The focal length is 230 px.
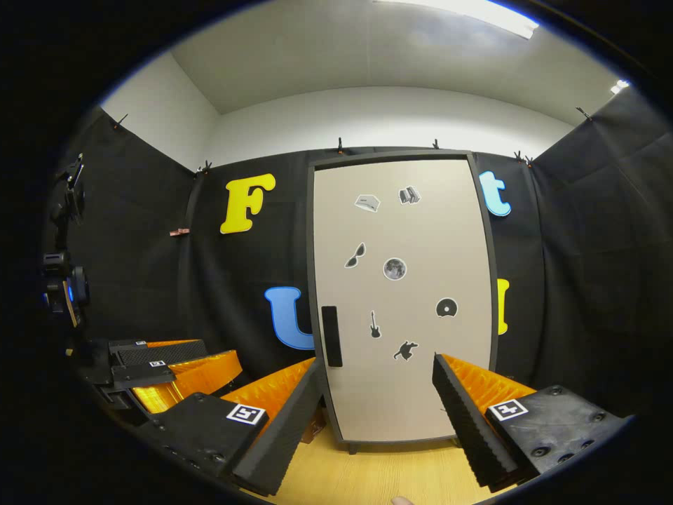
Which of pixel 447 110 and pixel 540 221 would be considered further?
pixel 447 110

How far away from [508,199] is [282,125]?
1.50 meters

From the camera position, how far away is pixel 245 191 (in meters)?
1.01

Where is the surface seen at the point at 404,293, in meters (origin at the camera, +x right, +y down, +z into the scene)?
(0.128, 0.088, 0.401)

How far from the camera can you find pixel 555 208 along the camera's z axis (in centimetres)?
66.4

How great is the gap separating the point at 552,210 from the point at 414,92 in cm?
139.9

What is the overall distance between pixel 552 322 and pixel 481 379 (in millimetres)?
1153

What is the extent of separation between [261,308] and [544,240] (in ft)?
4.60

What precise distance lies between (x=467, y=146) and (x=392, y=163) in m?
0.88

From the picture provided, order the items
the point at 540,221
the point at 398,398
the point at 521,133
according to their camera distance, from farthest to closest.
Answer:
the point at 521,133, the point at 540,221, the point at 398,398

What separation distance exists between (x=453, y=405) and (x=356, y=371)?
374 mm

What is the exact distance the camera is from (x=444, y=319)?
0.37 metres

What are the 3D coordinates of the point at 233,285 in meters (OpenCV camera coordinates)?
(-0.474, 0.164, 0.933)

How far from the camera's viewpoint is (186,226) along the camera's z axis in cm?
98.8

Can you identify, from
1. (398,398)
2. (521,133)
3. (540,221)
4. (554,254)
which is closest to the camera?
(398,398)

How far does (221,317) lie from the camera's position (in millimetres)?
912

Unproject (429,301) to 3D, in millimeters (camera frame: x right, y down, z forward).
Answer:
(173, 107, 386)

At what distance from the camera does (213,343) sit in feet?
2.92

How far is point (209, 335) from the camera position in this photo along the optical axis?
89.6cm

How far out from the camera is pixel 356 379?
39.8cm

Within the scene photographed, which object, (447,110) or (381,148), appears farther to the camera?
(447,110)

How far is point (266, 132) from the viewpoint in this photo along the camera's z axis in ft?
4.26

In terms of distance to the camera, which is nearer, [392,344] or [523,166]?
[392,344]
